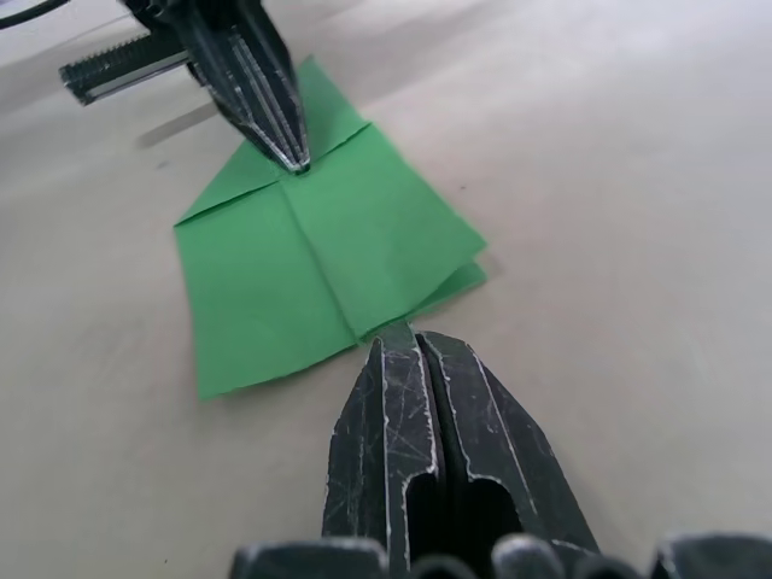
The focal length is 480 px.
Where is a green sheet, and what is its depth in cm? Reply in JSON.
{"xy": [302, 264], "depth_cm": 13.0}
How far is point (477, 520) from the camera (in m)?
0.06
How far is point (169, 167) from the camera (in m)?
0.18
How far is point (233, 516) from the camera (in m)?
0.09
